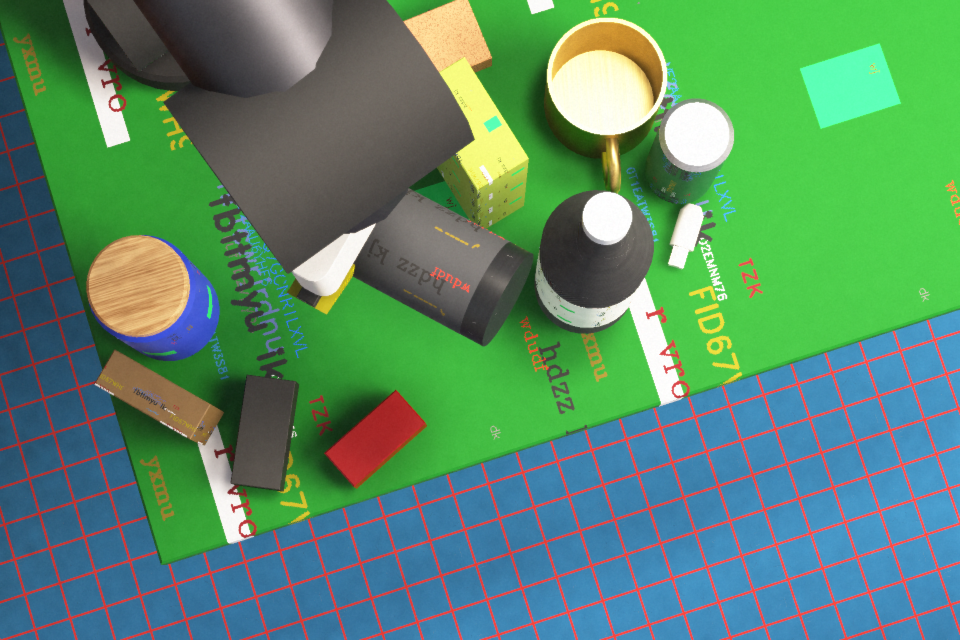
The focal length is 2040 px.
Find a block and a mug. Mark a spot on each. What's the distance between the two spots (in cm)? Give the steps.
Block: pixel (265, 433), depth ~ 150.7 cm
Mug: pixel (604, 91), depth ~ 156.4 cm
Difference in the image plane ~ 36.3 cm
Depth difference = 156.4 - 150.7 = 5.7 cm
Total distance = sqrt(difference in the image plane**2 + depth difference**2) = sqrt(36.3**2 + 5.7**2) = 36.7 cm
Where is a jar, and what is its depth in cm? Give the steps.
Position in the image: (152, 297)
Edge pixels: (115, 335), (189, 261)
Apparent size = sqrt((189 - 115)**2 + (335 - 261)**2) = 105 px
Real size ~ 7.3 cm
Distance = focal length * real size / apparent size = 2040 * 7.3 / 105 = 141.8 cm
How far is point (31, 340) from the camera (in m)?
2.270
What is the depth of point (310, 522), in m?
2.245
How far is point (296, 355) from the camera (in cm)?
154.5
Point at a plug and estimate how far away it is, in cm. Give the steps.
Position in the image: (685, 234)
Edge pixels: (675, 267), (694, 205)
Apparent size = sqrt((694 - 675)**2 + (267 - 205)**2) = 65 px
Real size ~ 5.0 cm
Distance = focal length * real size / apparent size = 2040 * 5.0 / 65 = 156.9 cm
